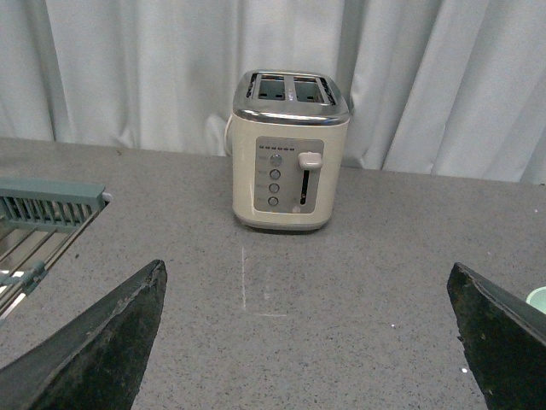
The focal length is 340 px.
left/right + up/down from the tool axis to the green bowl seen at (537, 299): Right: 27.3 centimetres / down: 19.6 centimetres
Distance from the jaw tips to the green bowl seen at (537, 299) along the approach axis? ~18.5 centimetres
